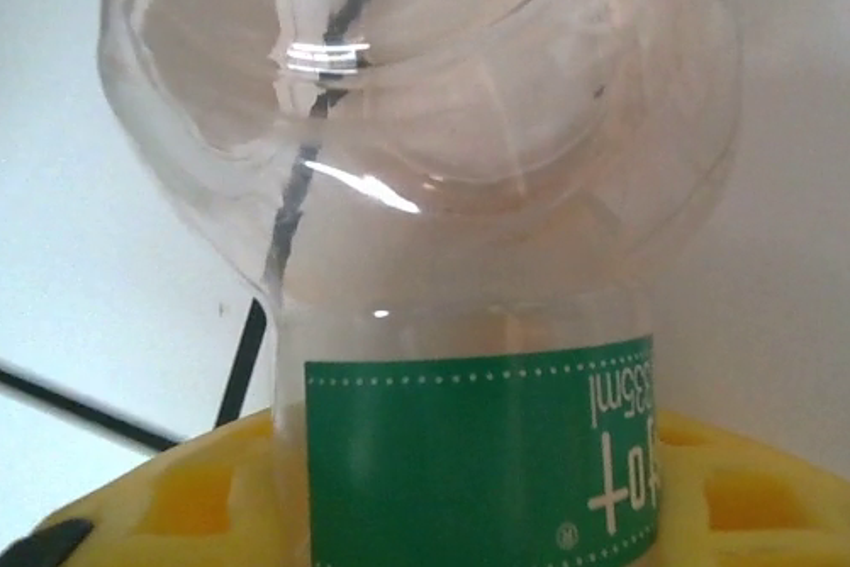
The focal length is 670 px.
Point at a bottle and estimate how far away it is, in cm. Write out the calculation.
Position in the image: (419, 55)
Opposite edges: (167, 190), (718, 190)
Apparent span = 718 - 167 = 551 px
Actual span ≈ 9.0 cm
Depth = focal length · actual span / apparent span = 670 · 9.0 / 551 = 10.9 cm
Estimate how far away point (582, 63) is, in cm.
10.0
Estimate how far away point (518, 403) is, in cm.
6.1
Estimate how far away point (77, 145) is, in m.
0.123
